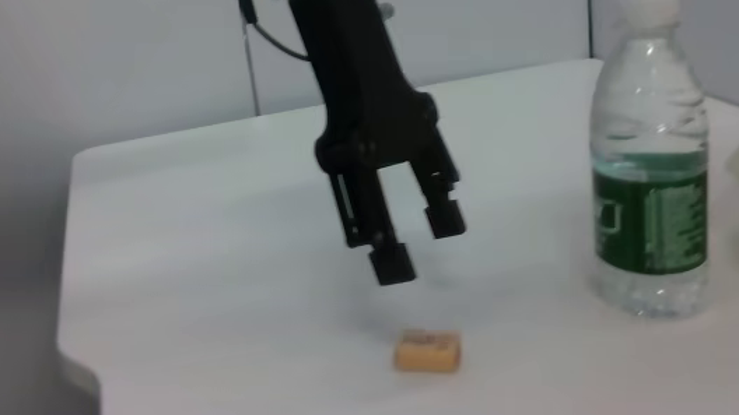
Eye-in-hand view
the small tan block near (426, 351) longest dimension:
3.4 cm
the small tan block near (426, 351) - width:
2.1 cm
the small tan block near (426, 351) observed depth:
43.4 cm
